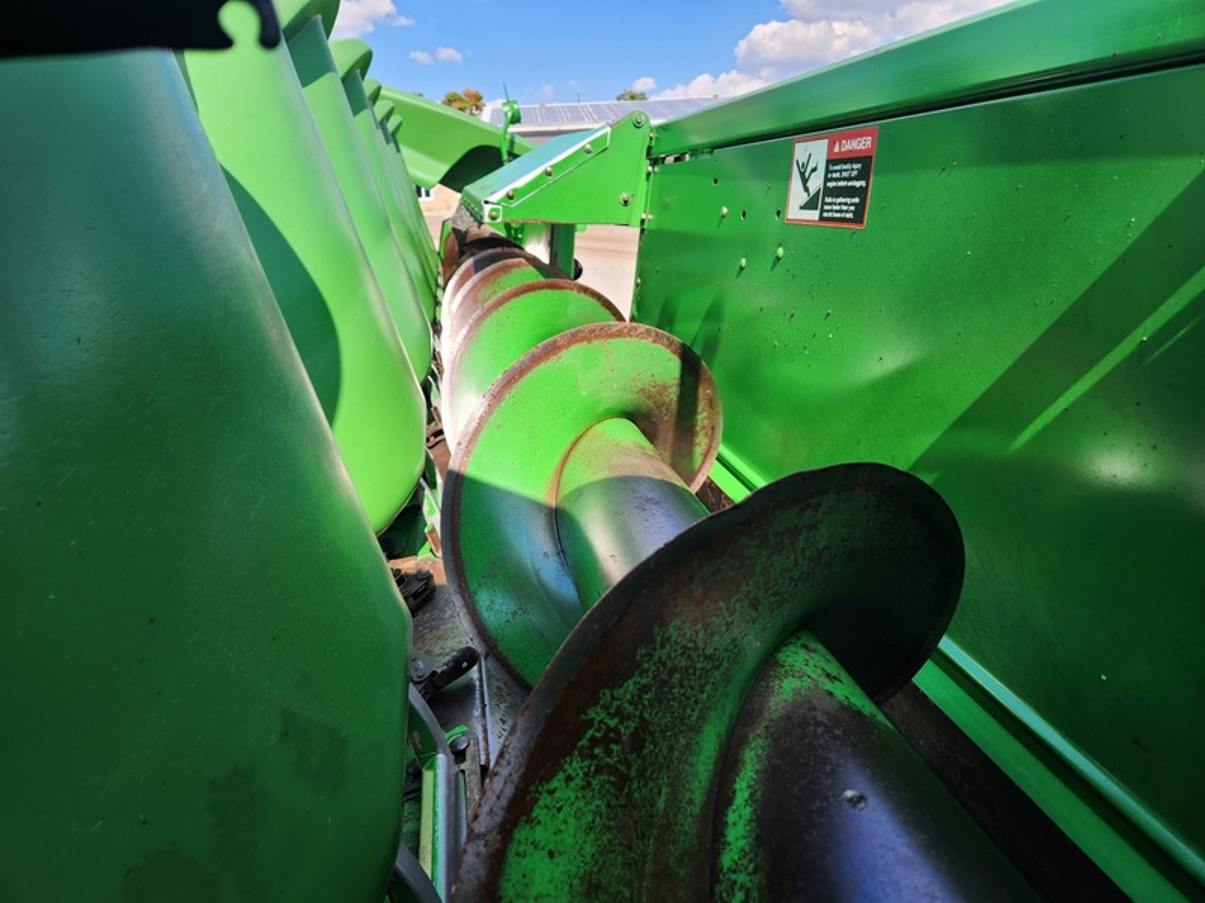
the auger shaft at (618, 506) depth value (millimetres) ... 847
the green sheet metal panel at (360, 190) depth value (millimetres) ... 1478
the danger decal at (832, 178) depth value (millimetres) ... 1010
the spot at (889, 553) depth value (millimetres) ... 620
the spot at (369, 440) depth value (millimetres) ... 1024
the spot at (61, 228) depth value (millimetres) ... 448
the spot at (38, 548) distance from viewpoint (millimetres) ... 437
